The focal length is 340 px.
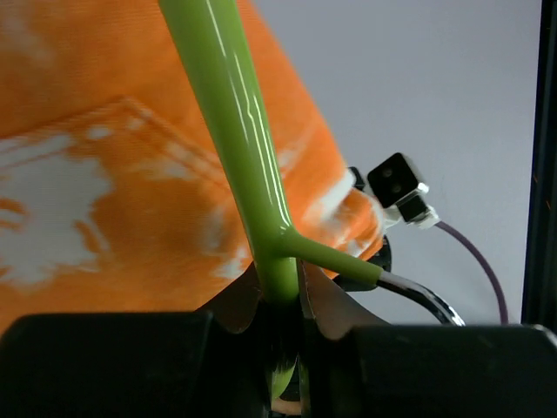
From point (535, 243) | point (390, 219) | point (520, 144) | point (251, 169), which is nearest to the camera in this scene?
point (251, 169)

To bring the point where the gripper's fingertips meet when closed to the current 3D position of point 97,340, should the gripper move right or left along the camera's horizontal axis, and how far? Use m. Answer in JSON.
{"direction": "left", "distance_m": 0.019}

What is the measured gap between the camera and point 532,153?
0.748 meters

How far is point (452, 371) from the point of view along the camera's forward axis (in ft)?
0.097

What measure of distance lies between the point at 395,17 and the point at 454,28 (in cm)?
12.3

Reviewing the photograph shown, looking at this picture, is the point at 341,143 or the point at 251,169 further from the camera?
the point at 341,143

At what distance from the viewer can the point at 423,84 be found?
71.4 centimetres

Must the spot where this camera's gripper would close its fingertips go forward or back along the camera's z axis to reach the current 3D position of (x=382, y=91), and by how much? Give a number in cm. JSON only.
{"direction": "forward", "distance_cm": 57.2}

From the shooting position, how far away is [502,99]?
2.358 ft

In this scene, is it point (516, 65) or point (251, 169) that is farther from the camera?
point (516, 65)

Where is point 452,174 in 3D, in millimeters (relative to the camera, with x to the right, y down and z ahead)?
(385, -79, 765)

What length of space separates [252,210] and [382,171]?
0.839 ft

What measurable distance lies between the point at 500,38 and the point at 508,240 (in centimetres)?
45.0

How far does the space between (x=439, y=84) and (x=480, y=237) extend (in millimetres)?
370

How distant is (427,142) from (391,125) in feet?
0.298

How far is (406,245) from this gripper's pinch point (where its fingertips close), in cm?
73.2

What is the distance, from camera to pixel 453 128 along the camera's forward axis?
0.738 m

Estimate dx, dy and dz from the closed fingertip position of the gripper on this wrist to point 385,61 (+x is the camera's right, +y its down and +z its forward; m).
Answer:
(0.214, -0.328, 0.555)

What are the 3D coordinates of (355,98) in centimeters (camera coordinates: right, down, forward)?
(15.5, -23.7, 72.6)

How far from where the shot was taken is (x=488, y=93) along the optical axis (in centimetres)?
71.6

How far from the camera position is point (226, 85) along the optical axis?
0.203ft

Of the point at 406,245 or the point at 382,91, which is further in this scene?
the point at 406,245

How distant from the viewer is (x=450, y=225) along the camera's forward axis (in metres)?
0.798

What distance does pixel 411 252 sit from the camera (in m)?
0.820

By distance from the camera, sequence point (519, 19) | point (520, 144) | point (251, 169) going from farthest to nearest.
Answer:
1. point (520, 144)
2. point (519, 19)
3. point (251, 169)

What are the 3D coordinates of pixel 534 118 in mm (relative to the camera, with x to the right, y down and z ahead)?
(546, -196, 729)

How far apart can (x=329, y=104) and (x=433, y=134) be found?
23.9 centimetres
